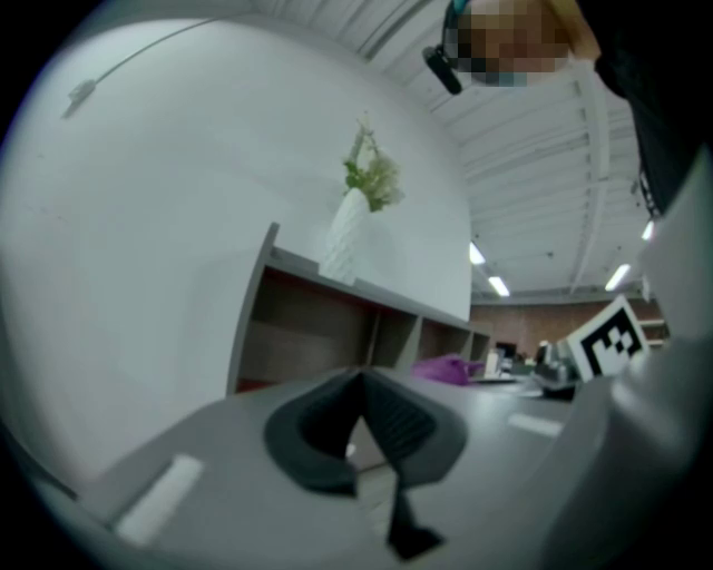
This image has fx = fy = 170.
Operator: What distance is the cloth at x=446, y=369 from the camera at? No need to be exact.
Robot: Measured from the camera, the cloth at x=446, y=369 is 15 centimeters away.
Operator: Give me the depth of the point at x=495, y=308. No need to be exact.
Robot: In this image, the depth of the point at x=495, y=308 is roughly 487 centimeters.
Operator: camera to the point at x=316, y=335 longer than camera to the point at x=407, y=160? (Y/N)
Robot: N.
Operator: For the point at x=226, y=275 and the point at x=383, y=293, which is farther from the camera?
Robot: Comparing how far the point at x=226, y=275 and the point at x=383, y=293 are from the camera, the farther is the point at x=383, y=293.
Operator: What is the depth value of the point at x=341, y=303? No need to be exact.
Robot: Measured from the camera, the point at x=341, y=303 is 39 centimeters away.
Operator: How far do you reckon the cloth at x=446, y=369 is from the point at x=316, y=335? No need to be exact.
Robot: The distance of the cloth at x=446, y=369 from the point at x=316, y=335 is about 27 centimeters.
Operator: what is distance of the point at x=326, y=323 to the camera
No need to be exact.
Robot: The scene depth at the point at x=326, y=323 is 37 centimeters.
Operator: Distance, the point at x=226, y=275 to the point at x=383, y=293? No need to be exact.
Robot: The actual distance between the point at x=226, y=275 and the point at x=383, y=293 is close to 36 centimeters.
